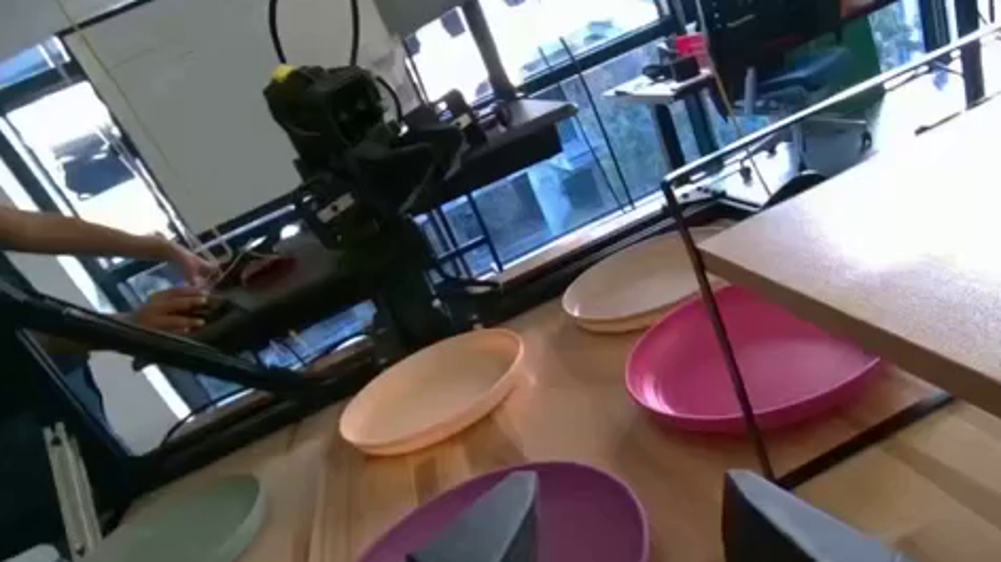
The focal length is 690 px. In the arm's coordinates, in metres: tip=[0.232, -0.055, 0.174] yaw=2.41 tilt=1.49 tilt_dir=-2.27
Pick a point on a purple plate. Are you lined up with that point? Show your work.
Purple plate: pixel (592, 518)
Spot straight below the gripper: below the picture
Error right in the picture ~ -0.062 m
Error up in the picture ~ 0.237 m
Picture right, in the arm's axes = (cos(yaw), sin(yaw)) = (cos(2.41), sin(2.41)) = (-0.744, 0.668)
Picture up, in the arm's axes = (-sin(yaw), cos(yaw)) = (-0.668, -0.744)
Move = error right * picture right + error up * picture up = -0.062 * (-0.744, 0.668) + 0.237 * (-0.668, -0.744) = (-0.112, -0.218) m
Goal = tip + move = (0.232, -0.055) + (-0.112, -0.218) = (0.120, -0.273) m
Length of the move = sqrt((-0.112)**2 + (-0.218)**2) = 0.245 m
Lined up (within 0.02 m)? 0.245 >= 0.02, so no
